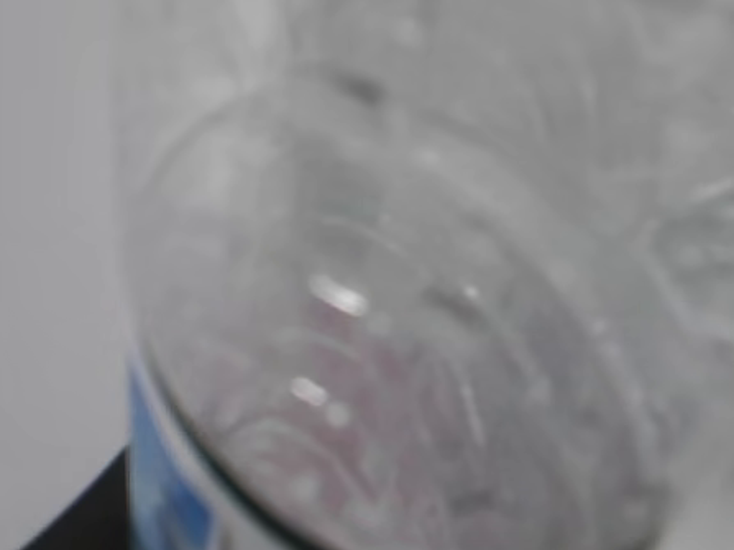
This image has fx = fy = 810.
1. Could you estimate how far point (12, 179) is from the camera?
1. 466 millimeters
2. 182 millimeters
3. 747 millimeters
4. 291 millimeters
4.
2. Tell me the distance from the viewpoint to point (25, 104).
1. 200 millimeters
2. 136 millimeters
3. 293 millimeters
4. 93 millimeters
3.
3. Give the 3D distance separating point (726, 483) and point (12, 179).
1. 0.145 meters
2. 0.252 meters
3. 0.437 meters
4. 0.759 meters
2.
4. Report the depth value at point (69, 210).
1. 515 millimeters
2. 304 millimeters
2.
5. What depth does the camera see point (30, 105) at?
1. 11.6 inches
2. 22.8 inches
1.
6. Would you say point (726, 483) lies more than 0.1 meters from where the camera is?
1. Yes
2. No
1.
